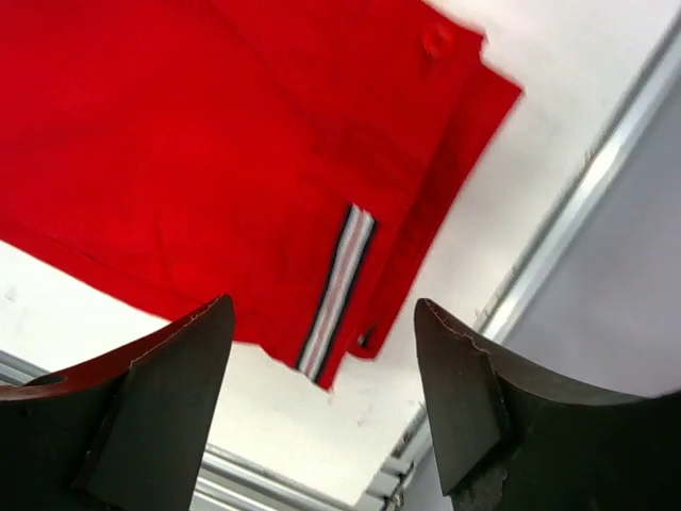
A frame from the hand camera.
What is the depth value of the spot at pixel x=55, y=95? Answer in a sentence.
Measured from the camera, the spot at pixel x=55, y=95 is 239 mm away.
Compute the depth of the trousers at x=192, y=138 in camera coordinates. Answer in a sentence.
From the viewpoint of this photo, the trousers at x=192, y=138 are 236 mm away.
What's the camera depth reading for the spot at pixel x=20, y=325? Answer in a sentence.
The spot at pixel x=20, y=325 appears at a camera distance of 320 mm.
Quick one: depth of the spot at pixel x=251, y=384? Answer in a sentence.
The z-distance from the camera to the spot at pixel x=251, y=384 is 312 mm.
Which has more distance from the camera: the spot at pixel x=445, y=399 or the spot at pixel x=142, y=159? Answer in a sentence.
For the spot at pixel x=142, y=159 versus the spot at pixel x=445, y=399, the deeper object is the spot at pixel x=142, y=159.
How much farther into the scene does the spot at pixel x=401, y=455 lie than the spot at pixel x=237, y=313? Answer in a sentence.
Behind the spot at pixel x=237, y=313, at a greater camera distance, sits the spot at pixel x=401, y=455, by 77 mm.
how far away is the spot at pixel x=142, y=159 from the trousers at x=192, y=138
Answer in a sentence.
As the crow flies, the trousers at x=192, y=138 to the spot at pixel x=142, y=159 is 36 mm.
